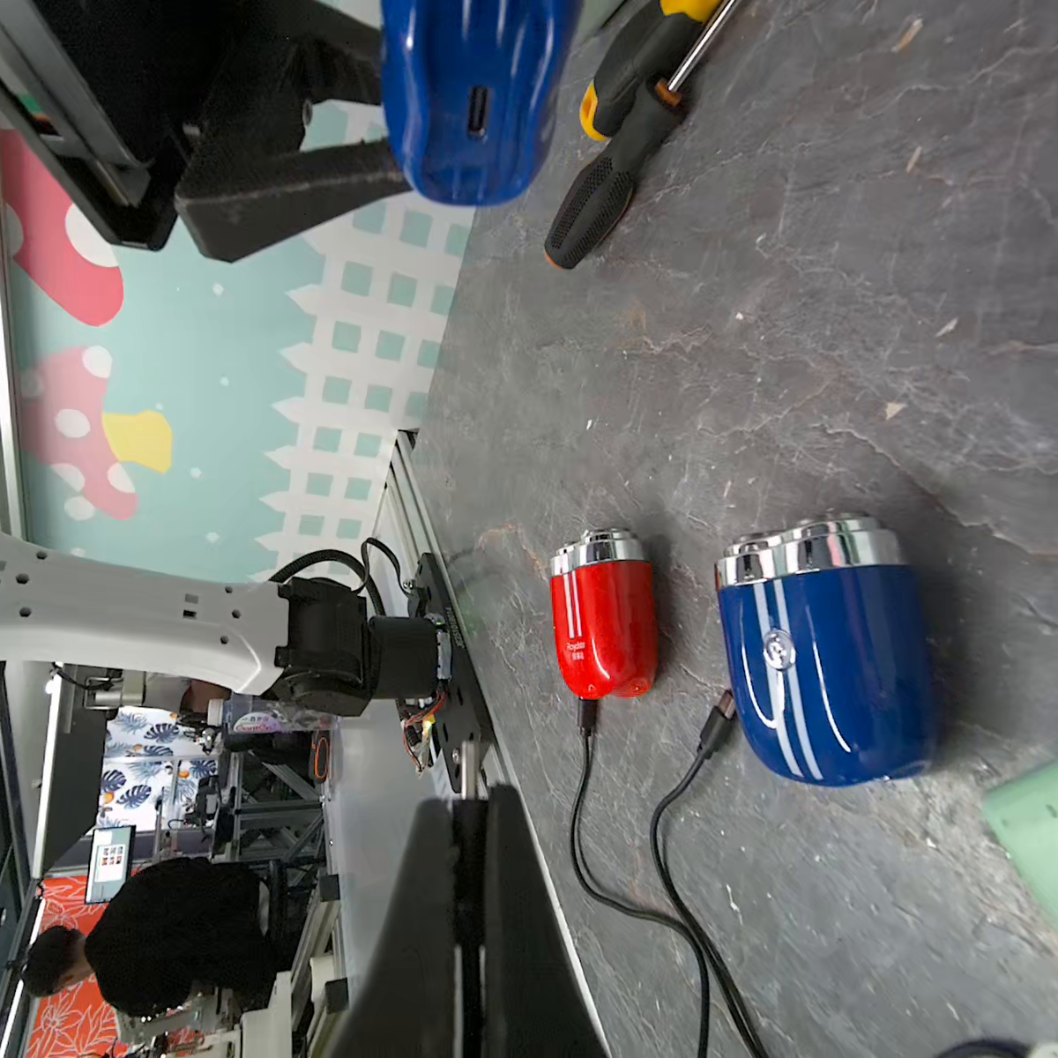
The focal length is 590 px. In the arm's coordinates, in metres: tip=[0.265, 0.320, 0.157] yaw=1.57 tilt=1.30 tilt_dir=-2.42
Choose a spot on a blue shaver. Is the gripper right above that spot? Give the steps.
Blue shaver: at (823, 622)
Where the gripper would land: (1006, 816)
Error right in the image ~ -0.015 m
Error up in the image ~ 0.046 m
Image right, in the arm's axes = (cos(yaw), sin(yaw)) = (cos(1.57), sin(1.57)) = (0.001, 1.000)
Image up, in the arm's axes = (-sin(yaw), cos(yaw)) = (-1.000, 0.001)
Move = error right * image right + error up * image up = -0.015 * (0.001, 1.000) + 0.046 * (-1.000, 0.001) = (-0.046, -0.015) m
Goal = tip + move = (0.265, 0.320) + (-0.046, -0.015) = (0.219, 0.305) m
Length of the move = sqrt((-0.046)**2 + (-0.015)**2) = 0.048 m
Lined up (within 0.02 m)? 0.048 >= 0.02, so no
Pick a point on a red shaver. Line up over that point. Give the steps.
Red shaver: at (599, 570)
Where the gripper would land: (1006, 816)
Error right in the image ~ -0.116 m
Error up in the image ~ 0.084 m
Image right, in the arm's axes = (cos(yaw), sin(yaw)) = (cos(1.57), sin(1.57)) = (0.001, 1.000)
Image up, in the arm's axes = (-sin(yaw), cos(yaw)) = (-1.000, 0.001)
Move = error right * image right + error up * image up = -0.116 * (0.001, 1.000) + 0.084 * (-1.000, 0.001) = (-0.084, -0.116) m
Goal = tip + move = (0.265, 0.320) + (-0.084, -0.116) = (0.181, 0.204) m
Length of the move = sqrt((-0.084)**2 + (-0.116)**2) = 0.143 m
Lined up already (within 0.02 m)? 0.143 >= 0.02, so no
